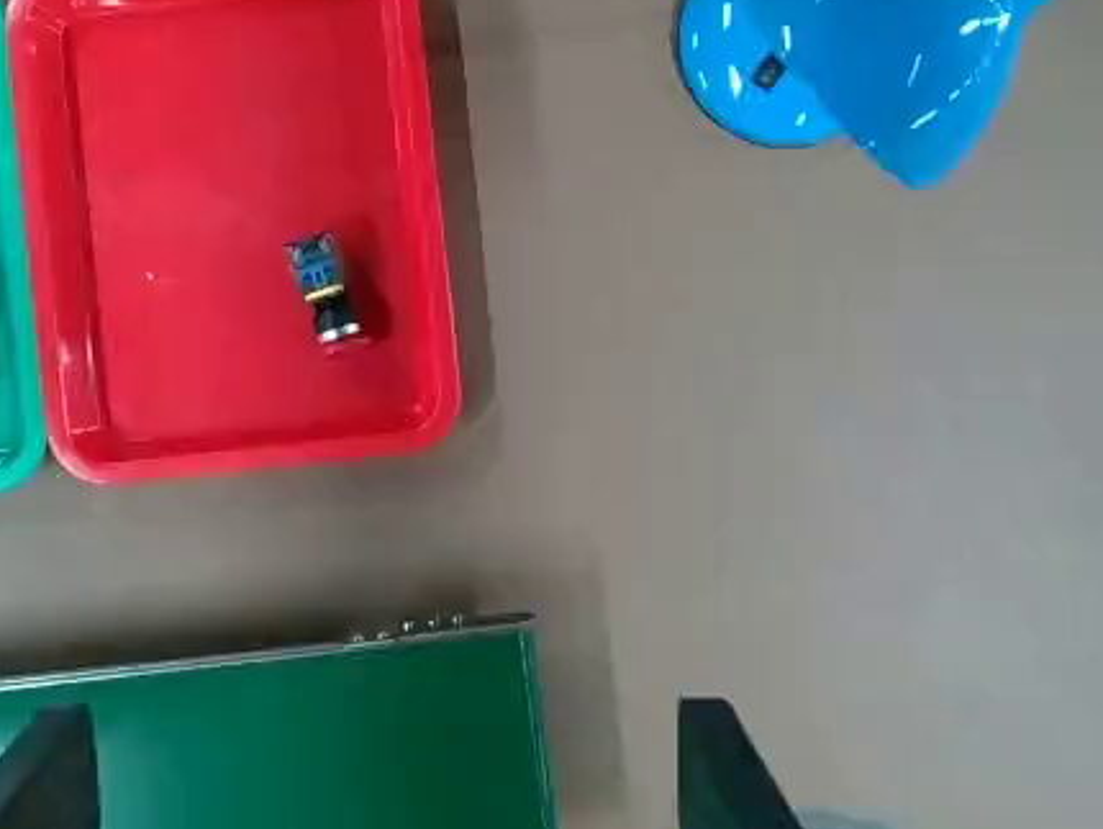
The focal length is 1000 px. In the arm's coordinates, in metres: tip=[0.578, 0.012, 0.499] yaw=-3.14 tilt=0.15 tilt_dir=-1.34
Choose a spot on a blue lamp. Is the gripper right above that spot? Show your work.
Blue lamp: pixel (870, 26)
Where the gripper would land: (466, 462)
Offset right in the image ≈ 0.149 m
Offset up in the image ≈ 0.174 m
Image right, in the arm's axes = (cos(yaw), sin(yaw)) = (cos(-3.14), sin(-3.14)) = (-1.000, -0.002)
Image up, in the arm's axes = (-sin(yaw), cos(yaw)) = (0.002, -1.000)
Move = offset right × image right + offset up × image up = 0.149 × (-1.000, -0.002) + 0.174 × (0.002, -1.000) = (-0.149, -0.174) m
Target = tip + move = (0.578, 0.012) + (-0.149, -0.174) = (0.429, -0.162) m
Distance to move = √((-0.149)² + (-0.174)²) = 0.229 m
Lined up (within 0.02 m)? 0.229 ≥ 0.02, so no
